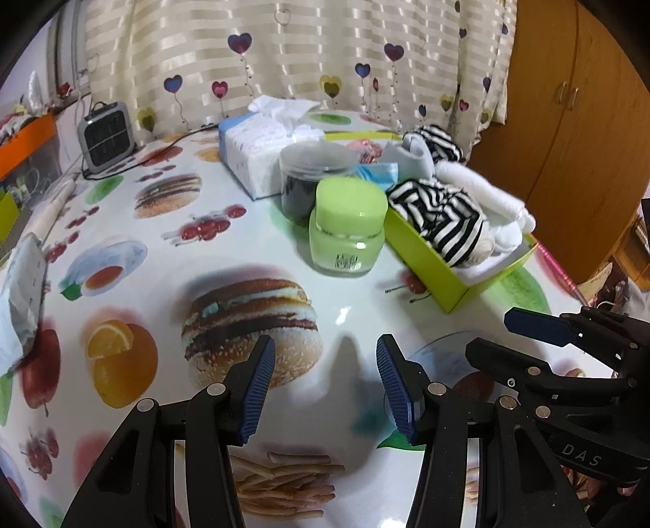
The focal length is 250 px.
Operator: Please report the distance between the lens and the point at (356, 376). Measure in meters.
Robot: 0.141 meters
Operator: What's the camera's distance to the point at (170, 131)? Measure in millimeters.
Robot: 455 millimeters
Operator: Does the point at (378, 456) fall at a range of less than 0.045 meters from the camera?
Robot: no
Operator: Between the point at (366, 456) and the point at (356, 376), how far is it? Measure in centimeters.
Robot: 4.9 centimeters
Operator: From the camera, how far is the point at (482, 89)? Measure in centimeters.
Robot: 58.3 centimeters
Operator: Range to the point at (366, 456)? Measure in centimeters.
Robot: 10.9 centimeters
